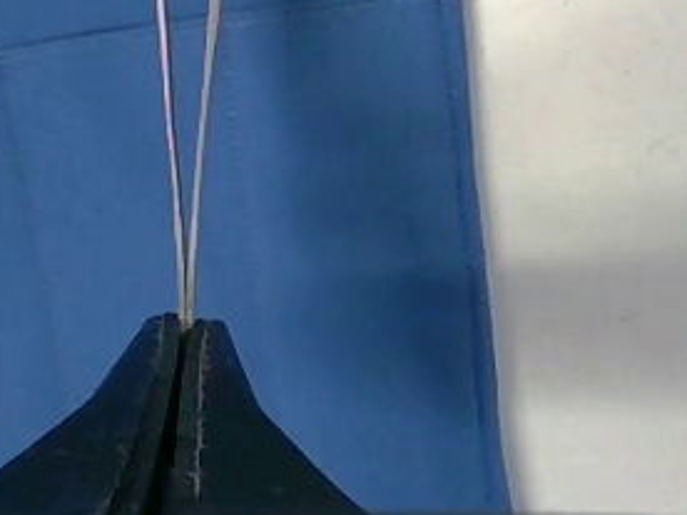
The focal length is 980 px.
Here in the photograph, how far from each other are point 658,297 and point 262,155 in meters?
0.077

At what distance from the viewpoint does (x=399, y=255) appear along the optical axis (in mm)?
187

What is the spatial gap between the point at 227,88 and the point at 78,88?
0.030 metres

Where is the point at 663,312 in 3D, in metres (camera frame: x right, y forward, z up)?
(0.057, 0.187, -0.010)

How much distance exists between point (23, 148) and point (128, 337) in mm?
44

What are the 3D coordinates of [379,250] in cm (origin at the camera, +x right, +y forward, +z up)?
(0.6, 18.7, 0.2)

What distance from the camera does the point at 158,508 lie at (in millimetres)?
86

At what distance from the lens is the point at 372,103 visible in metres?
0.181

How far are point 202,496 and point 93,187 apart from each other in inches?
4.67

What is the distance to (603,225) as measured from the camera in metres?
0.184

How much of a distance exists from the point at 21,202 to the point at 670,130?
0.123 m

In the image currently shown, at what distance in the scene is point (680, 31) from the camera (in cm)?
17.5

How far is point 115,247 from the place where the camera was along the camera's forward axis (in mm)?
192

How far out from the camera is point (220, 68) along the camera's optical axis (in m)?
0.182

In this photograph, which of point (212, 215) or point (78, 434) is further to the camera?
point (212, 215)

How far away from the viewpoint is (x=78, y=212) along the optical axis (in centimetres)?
19.1

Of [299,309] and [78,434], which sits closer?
[78,434]

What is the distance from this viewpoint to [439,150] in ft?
0.597

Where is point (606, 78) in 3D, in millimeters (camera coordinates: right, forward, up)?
(46, 177, 32)

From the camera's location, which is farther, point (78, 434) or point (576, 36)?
point (576, 36)

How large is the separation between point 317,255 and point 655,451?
7.3 cm
